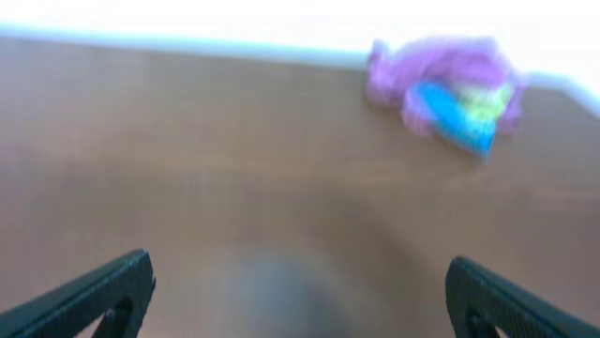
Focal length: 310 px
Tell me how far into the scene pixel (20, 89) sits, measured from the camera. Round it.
~42 centimeters
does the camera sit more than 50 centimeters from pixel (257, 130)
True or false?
False
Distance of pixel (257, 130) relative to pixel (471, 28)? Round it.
~48 centimeters
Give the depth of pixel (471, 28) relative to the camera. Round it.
~58 centimeters
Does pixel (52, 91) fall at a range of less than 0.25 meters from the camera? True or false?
False
